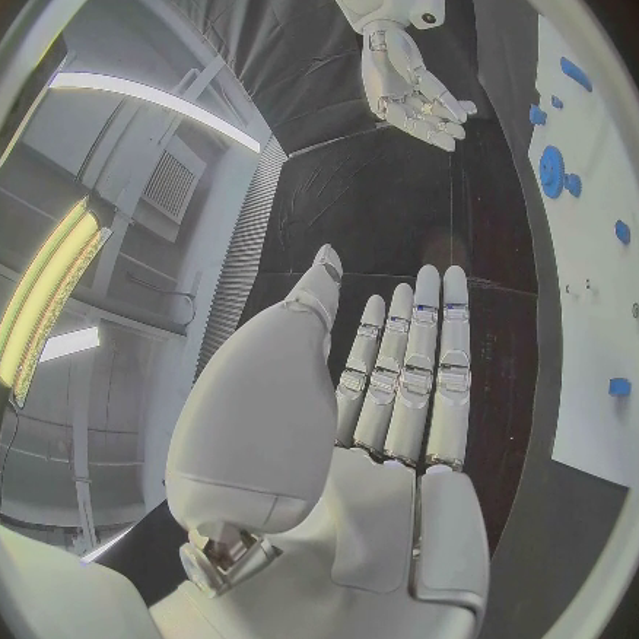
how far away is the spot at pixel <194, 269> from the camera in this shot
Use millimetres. roughly 1783 mm
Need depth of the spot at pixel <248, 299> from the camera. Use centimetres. roughly 119.0 cm
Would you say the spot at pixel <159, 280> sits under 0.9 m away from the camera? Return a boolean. false
